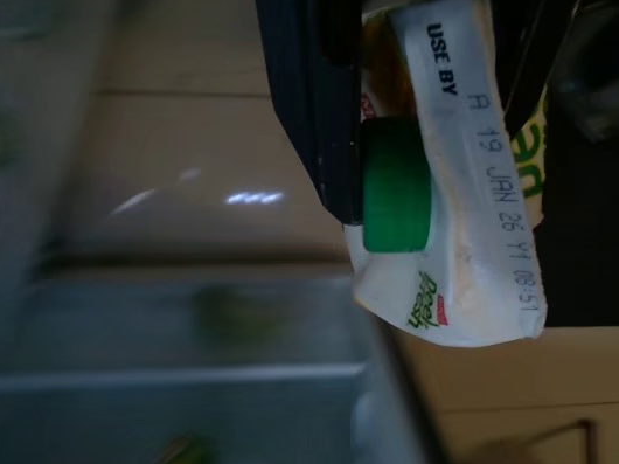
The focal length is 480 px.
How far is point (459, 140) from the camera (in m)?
0.069
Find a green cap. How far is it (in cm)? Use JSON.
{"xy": [395, 188], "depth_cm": 7.8}
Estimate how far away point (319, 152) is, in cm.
7.4
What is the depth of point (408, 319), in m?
0.103
